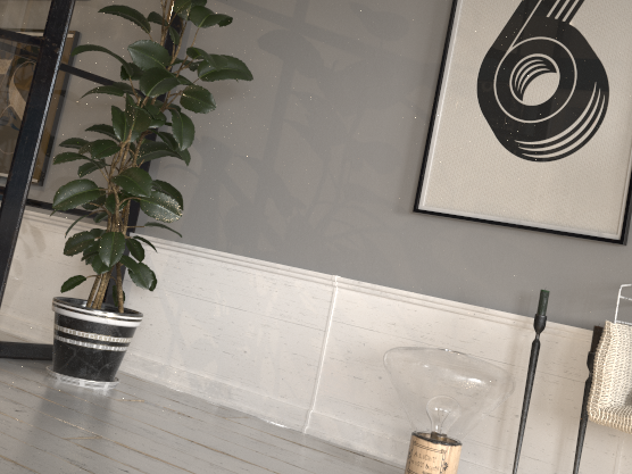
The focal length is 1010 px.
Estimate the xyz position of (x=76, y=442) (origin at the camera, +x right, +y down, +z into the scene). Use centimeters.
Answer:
(-68, 58, 297)

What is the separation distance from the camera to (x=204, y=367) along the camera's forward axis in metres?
4.29

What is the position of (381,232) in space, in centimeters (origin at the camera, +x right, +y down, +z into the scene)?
(25, -2, 386)

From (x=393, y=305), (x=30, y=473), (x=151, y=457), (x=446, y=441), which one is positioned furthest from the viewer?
(x=393, y=305)

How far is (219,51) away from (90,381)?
5.10 feet

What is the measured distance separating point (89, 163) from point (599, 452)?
223 cm

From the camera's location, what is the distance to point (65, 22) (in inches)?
143

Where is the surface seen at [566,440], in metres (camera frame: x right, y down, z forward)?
(0.81, 0.65, 3.33)

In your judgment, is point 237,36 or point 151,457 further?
point 237,36

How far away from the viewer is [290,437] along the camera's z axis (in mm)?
3755

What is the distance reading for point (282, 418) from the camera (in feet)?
13.1

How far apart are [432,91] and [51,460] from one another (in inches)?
76.5

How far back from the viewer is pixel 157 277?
4.52 metres

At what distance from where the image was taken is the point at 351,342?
387 cm

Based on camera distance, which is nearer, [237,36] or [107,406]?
[107,406]

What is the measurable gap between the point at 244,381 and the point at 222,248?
1.87ft

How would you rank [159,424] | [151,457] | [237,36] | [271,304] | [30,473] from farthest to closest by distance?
[237,36]
[271,304]
[159,424]
[151,457]
[30,473]

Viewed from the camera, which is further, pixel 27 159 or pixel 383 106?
pixel 383 106

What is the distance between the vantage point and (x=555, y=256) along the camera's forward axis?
135 inches

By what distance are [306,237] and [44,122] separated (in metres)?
1.12

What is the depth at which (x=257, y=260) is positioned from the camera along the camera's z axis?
4.16 m

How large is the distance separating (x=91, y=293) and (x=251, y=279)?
2.11 feet

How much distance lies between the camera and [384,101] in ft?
12.9
